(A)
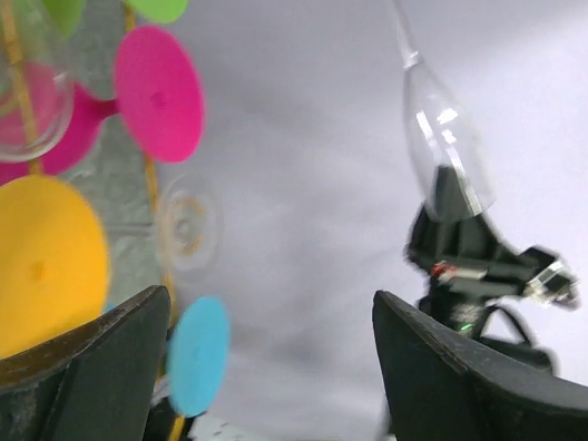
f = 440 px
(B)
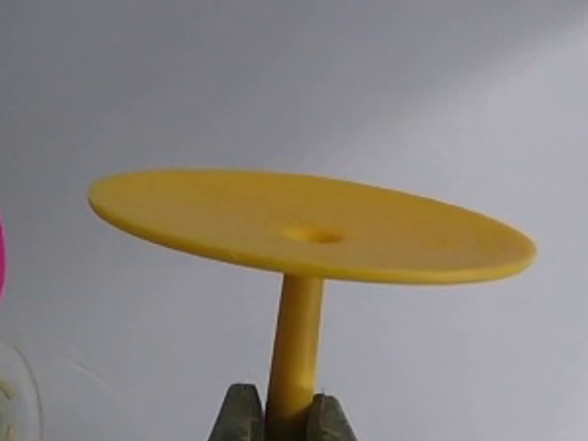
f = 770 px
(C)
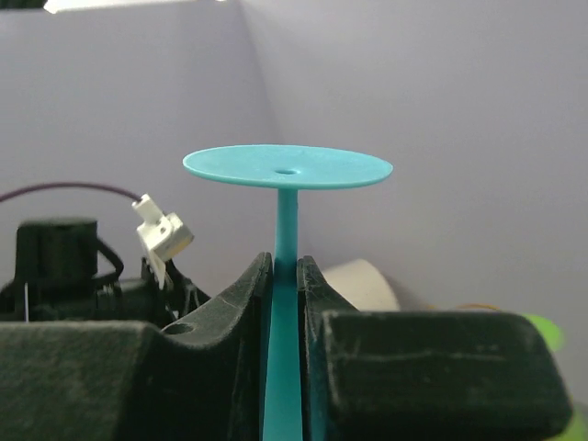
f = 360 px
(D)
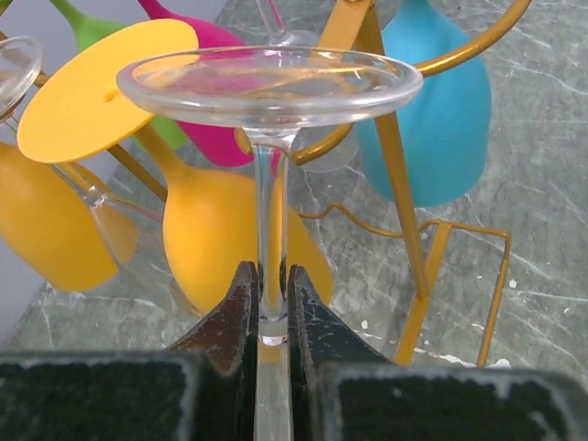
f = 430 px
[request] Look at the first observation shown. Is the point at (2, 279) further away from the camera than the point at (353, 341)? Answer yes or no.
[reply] no
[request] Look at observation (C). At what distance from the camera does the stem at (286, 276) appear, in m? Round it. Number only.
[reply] 0.14
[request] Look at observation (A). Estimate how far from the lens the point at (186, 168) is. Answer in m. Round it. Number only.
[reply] 0.87
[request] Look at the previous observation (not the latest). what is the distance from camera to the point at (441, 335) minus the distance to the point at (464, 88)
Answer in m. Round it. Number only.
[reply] -0.54
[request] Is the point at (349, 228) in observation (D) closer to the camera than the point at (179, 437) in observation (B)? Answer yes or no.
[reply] yes
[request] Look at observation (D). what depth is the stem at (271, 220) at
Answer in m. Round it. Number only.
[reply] 0.12
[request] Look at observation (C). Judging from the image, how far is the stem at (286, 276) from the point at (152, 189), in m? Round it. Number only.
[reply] 0.67
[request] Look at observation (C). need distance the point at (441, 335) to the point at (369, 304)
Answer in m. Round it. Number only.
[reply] 0.72
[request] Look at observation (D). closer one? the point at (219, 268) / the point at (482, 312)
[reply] point at (219, 268)
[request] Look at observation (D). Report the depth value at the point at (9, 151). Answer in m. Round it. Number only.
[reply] 0.26
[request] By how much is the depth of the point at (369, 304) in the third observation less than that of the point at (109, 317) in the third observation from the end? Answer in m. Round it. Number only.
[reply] 0.15
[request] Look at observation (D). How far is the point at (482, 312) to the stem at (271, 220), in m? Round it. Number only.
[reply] 0.34
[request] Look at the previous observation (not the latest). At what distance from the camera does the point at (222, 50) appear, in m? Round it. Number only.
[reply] 0.82
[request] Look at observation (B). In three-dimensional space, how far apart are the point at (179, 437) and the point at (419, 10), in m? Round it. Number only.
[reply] 0.56
